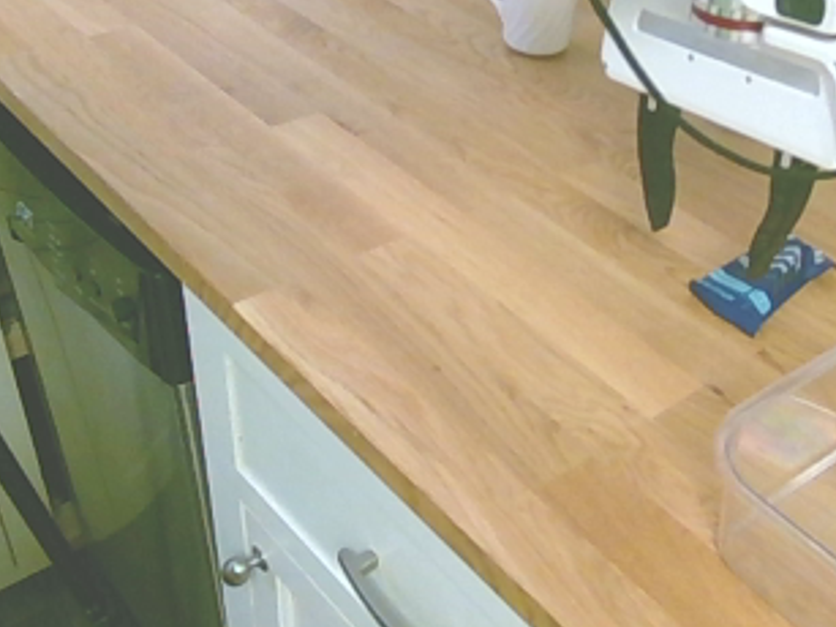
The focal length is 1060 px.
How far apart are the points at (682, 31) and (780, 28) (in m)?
0.084
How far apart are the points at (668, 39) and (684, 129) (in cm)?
6.8
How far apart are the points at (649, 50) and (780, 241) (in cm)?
14.8
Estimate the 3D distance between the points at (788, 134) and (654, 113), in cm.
11.2
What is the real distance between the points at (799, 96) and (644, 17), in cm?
12.7
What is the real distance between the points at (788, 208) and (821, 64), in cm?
10.2
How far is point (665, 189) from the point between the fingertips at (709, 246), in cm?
4.9
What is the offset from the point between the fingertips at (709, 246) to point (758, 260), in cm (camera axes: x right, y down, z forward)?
2.4, 1.1, -4.5
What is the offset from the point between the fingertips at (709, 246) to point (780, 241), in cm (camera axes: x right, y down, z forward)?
3.8, -0.1, -4.4
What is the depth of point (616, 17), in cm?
69.1
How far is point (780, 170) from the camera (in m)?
0.639
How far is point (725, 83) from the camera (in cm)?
64.0
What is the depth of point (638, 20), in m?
0.681
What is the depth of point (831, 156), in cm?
59.9
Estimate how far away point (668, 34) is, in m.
0.666
